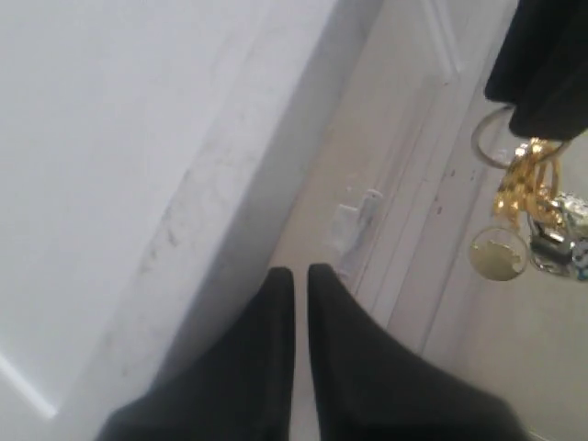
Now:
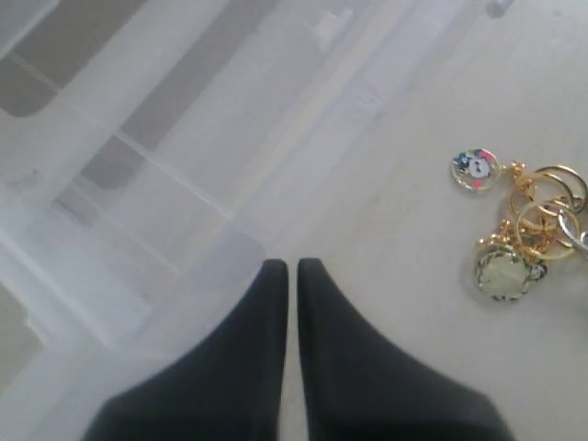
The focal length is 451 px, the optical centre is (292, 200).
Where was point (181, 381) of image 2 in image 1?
on the gripper
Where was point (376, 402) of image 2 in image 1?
on the gripper
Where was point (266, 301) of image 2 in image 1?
on the gripper
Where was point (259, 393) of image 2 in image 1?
on the gripper
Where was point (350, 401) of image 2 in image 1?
on the gripper
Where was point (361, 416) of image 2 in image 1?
on the gripper
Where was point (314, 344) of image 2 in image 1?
on the gripper
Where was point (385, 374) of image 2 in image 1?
on the gripper
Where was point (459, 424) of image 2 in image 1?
on the gripper
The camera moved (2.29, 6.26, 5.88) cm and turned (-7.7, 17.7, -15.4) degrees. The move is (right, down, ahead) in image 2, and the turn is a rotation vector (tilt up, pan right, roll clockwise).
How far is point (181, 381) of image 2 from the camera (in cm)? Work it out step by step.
Same point in image 1: it moves with the camera, so can't triangulate
Depth ≈ 6.5 cm
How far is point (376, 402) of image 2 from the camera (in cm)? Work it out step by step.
Same point in image 1: it moves with the camera, so can't triangulate
Depth ≈ 5.4 cm
